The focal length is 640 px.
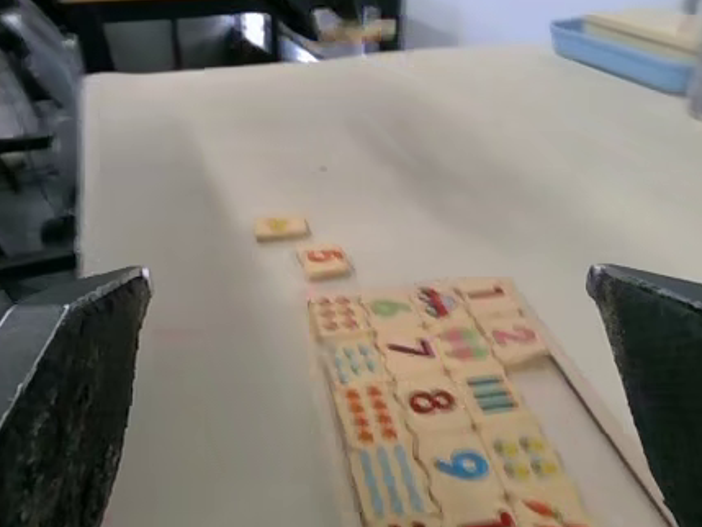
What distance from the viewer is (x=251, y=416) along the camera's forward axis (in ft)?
0.933

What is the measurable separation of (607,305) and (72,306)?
0.078 metres

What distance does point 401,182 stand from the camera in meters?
0.498

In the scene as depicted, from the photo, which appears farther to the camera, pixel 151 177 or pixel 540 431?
pixel 151 177

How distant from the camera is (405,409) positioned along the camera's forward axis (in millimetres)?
285

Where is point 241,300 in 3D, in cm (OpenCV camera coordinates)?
(-6.3, 2.1, 36.1)

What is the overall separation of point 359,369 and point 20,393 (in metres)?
0.253

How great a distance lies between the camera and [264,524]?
0.238m

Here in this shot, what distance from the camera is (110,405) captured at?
8.3 cm

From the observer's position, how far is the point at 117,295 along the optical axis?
0.086 m

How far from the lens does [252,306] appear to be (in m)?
0.355

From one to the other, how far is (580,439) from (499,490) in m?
0.050

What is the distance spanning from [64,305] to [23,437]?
1.7cm

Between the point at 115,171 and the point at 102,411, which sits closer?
the point at 102,411

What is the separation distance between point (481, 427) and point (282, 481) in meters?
0.088

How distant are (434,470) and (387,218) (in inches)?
8.73

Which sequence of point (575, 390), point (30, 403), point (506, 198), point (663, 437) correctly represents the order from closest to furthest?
1. point (30, 403)
2. point (663, 437)
3. point (575, 390)
4. point (506, 198)

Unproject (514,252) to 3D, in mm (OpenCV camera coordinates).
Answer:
(103, -7, 411)

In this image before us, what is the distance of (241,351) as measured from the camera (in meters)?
0.323

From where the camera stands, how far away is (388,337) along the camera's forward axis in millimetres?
329

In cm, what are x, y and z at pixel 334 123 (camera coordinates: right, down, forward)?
(-1.6, -13.6, 61.3)

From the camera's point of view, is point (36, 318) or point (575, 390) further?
point (575, 390)

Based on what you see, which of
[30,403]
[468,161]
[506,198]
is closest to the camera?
[30,403]
